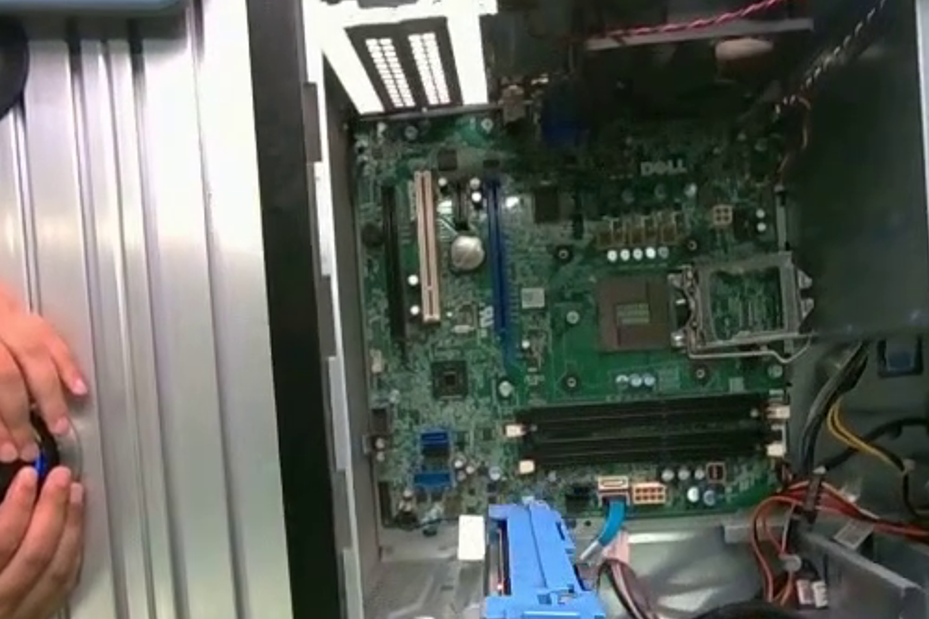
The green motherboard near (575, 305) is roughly 0.24 m across.
